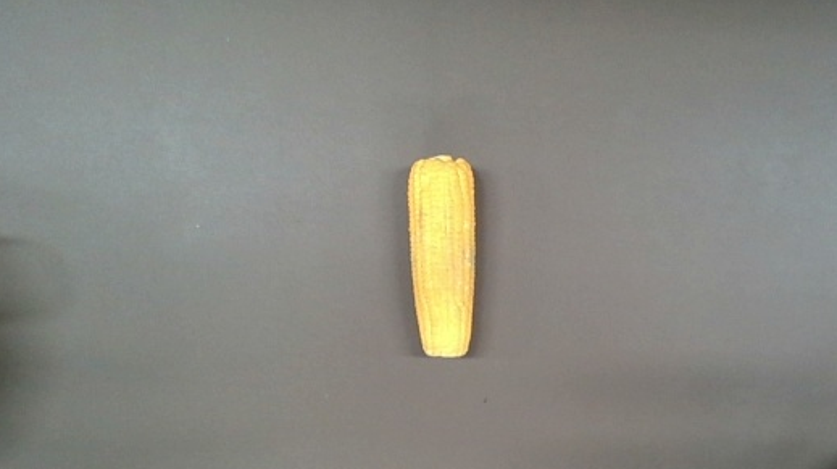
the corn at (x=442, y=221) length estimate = 0.153 metres.
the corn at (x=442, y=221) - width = 0.048 metres.
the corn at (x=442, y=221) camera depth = 0.467 metres.
